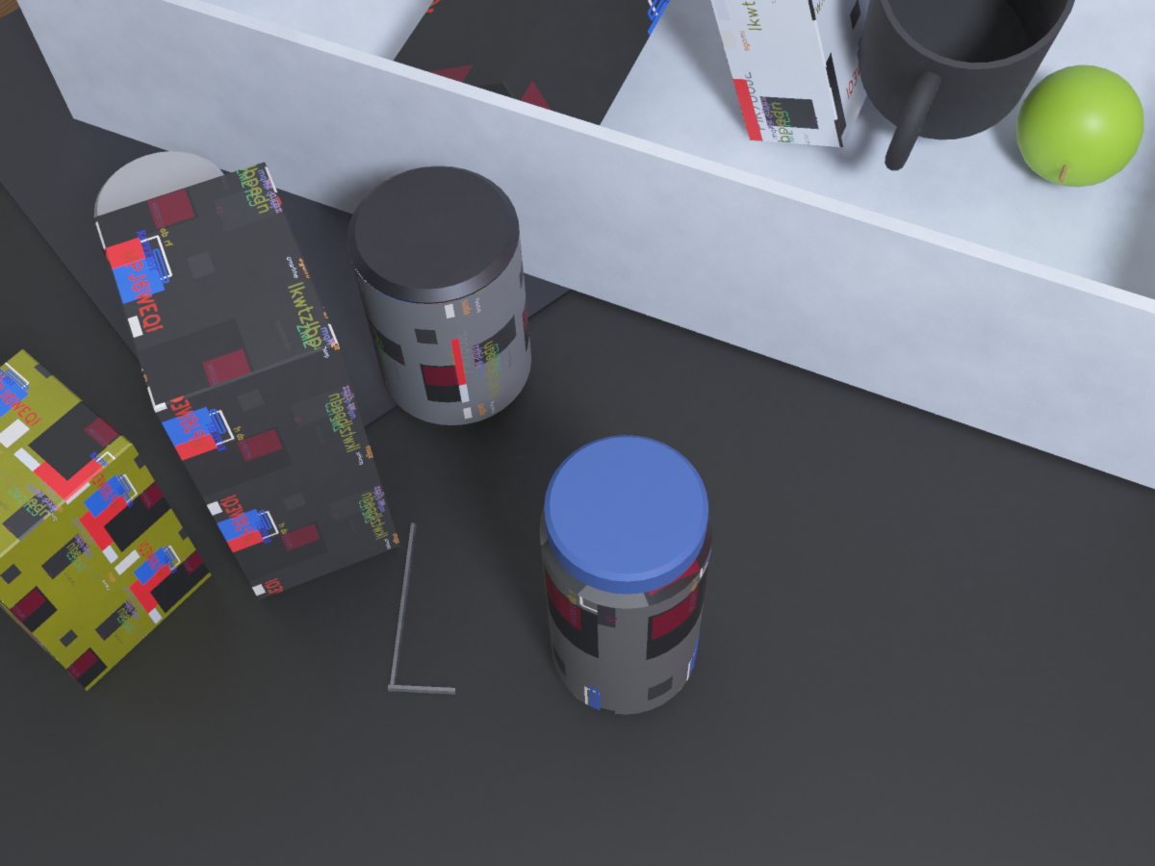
Q1. What's the range from the camera to point (908,390)?
A) 138.2 cm B) 67.0 cm
A1. B)

Q2. The jar at (625,571) or point (470,205): which one is farther away from the camera?
A) the jar at (625,571) B) point (470,205)
A2. B)

Q3. What depth does the camera see the can at (443,292) at?
A) 58.6 cm B) 38.0 cm
A3. A)

Q4. What depth would a depth sensor at the camera report for point (852,6)?
A) 136.0 cm B) 71.2 cm
A4. B)

Q5. What's the z-distance of the mug at (945,80) from the camera?
A) 38.9 cm B) 23.5 cm C) 64.2 cm D) 14.2 cm
A5. C)

Q6. How far away does the box at (248,376) sit from the point where this was shot?
A) 74.2 cm B) 49.7 cm
A6. B)

